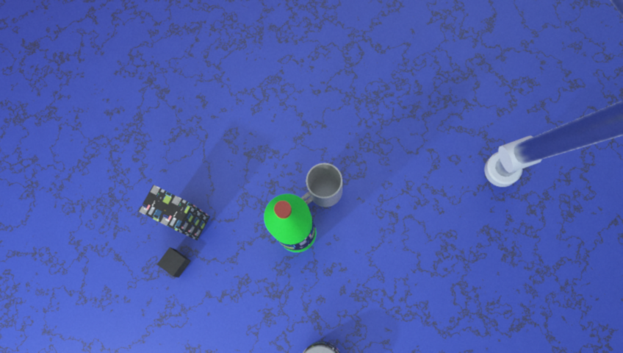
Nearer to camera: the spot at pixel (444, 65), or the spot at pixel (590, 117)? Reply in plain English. The closer one is the spot at pixel (590, 117).
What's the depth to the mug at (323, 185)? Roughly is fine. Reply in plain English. The camera is 1.3 metres from the mug at (323, 185).
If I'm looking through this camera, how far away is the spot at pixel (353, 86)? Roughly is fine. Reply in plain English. The camera is 1.3 metres from the spot at pixel (353, 86).
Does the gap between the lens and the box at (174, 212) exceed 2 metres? no
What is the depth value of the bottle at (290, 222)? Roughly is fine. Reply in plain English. Close to 1.0 metres.
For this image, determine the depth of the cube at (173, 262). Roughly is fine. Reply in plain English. Roughly 1.2 metres from the viewpoint.
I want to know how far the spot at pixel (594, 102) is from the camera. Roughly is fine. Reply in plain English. About 1.3 metres.
